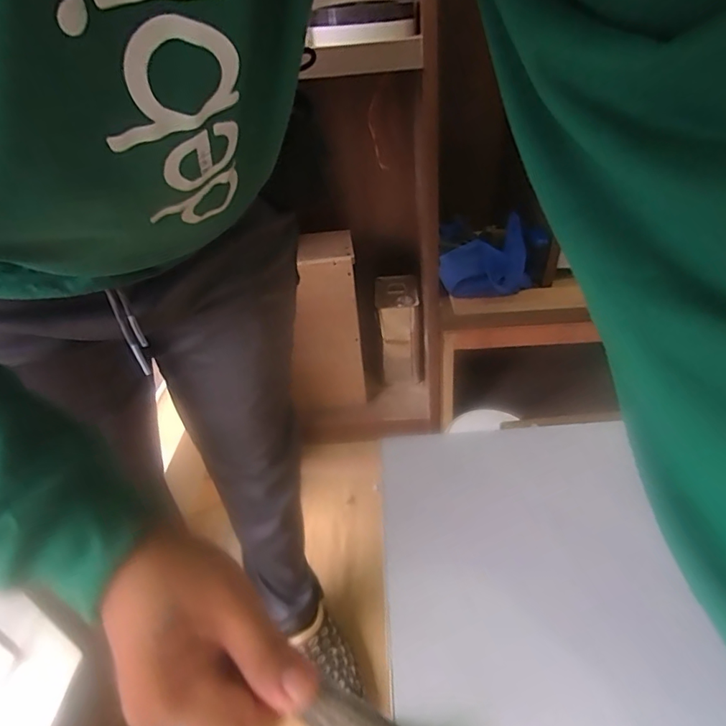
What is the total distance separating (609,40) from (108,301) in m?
0.410

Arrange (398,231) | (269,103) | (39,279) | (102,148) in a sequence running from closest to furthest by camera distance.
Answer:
(102,148), (269,103), (39,279), (398,231)

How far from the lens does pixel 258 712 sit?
8.58 inches

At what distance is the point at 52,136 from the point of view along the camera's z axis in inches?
8.01

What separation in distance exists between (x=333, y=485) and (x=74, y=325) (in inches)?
29.04

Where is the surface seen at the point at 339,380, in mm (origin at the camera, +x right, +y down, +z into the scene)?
(-54, 41, 1140)

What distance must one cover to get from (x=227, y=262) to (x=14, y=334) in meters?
0.184

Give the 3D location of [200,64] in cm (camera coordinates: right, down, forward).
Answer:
(-6.9, -12.7, 20.8)

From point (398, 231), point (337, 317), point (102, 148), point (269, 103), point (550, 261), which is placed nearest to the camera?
point (102, 148)

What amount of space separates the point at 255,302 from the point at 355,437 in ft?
2.294

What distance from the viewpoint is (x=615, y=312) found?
0.556 ft

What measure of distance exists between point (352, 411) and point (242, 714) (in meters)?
0.963

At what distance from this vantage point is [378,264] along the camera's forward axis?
134.9 cm

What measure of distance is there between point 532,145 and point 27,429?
28.6 cm

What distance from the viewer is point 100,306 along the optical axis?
424mm

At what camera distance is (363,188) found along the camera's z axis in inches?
43.91

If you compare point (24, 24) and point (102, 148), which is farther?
point (102, 148)

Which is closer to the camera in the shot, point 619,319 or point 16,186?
point 619,319

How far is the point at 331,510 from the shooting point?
1.034m

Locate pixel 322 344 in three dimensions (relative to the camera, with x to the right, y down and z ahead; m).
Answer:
(-0.090, -0.042, 1.087)

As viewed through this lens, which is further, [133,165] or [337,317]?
[337,317]

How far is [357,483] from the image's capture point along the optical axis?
1.081 metres

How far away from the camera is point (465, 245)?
87.6cm
